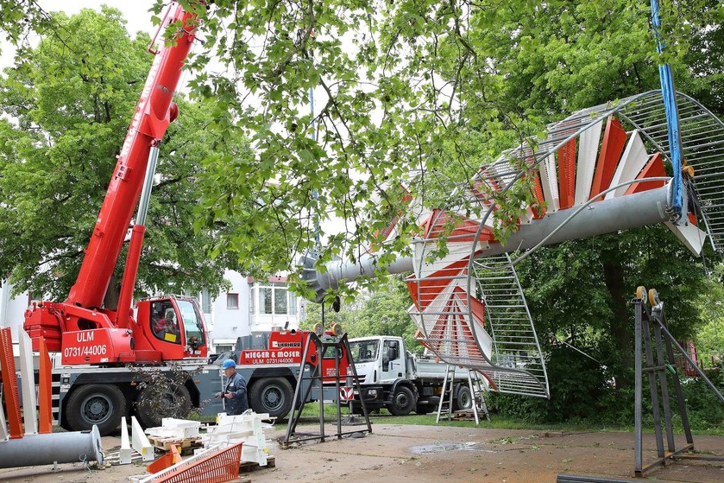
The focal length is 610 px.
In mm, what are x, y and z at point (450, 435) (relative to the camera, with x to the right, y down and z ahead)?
(1722, 3757, 11804)

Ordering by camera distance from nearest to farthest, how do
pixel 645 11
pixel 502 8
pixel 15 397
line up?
pixel 502 8 → pixel 15 397 → pixel 645 11

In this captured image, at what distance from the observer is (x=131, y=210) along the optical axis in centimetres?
1324

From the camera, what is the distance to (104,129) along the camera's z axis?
17.0 m

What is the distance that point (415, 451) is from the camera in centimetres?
980

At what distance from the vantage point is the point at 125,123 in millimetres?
17717

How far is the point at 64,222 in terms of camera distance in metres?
16.9

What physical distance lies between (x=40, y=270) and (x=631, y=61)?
54.4 ft

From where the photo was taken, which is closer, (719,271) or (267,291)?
(719,271)

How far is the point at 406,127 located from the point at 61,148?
13.3 m

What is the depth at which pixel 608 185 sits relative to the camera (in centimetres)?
869

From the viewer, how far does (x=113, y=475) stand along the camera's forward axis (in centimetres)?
899

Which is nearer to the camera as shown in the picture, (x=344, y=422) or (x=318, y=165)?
(x=318, y=165)

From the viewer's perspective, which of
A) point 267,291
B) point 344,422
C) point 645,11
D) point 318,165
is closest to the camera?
point 318,165

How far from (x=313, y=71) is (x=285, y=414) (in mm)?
12770

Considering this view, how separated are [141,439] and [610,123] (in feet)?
29.3

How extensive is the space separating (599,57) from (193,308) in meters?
11.1

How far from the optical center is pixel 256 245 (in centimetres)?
506

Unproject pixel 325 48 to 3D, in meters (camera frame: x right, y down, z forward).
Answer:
(-0.31, -1.63, 5.26)

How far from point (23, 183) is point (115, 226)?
558 cm

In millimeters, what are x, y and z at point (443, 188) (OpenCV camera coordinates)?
(966, -625, 7293)

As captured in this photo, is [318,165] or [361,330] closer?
[318,165]

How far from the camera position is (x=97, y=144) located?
55.4 ft
